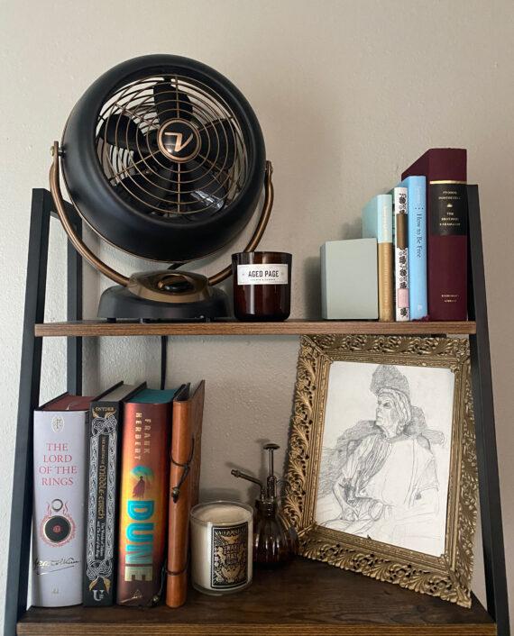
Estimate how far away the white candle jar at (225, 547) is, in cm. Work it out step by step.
Endpoints: (221, 500), (221, 593)
Physical size ≈ 13.9 cm
Size in the image = 593 − 500 = 93 px
Focal length ≈ 550 px
Depth = focal length × physical size ÷ size in the image = 550 × 13.9 ÷ 93 = 82.2 cm
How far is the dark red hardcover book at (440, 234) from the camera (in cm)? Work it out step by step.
Endpoints: (434, 148), (435, 320)
Physical size ≈ 24.7 cm
Size in the image = √((435 − 434)² + (320 − 148)²) = 172 px
Depth = focal length × physical size ÷ size in the image = 550 × 24.7 ÷ 172 = 79.0 cm
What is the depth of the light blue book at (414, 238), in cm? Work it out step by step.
Endpoints: (413, 176), (419, 319)
Physical size ≈ 21.0 cm
Size in the image = √((419 − 413)² + (319 − 176)²) = 143 px
Depth = focal length × physical size ÷ size in the image = 550 × 21.0 ÷ 143 = 80.8 cm
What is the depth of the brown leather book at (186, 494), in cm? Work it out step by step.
Endpoints: (189, 384), (176, 608)
Physical size ≈ 32.1 cm
Size in the image = √((189 − 176)² + (608 − 384)²) = 224 px
Depth = focal length × physical size ÷ size in the image = 550 × 32.1 ÷ 224 = 78.8 cm
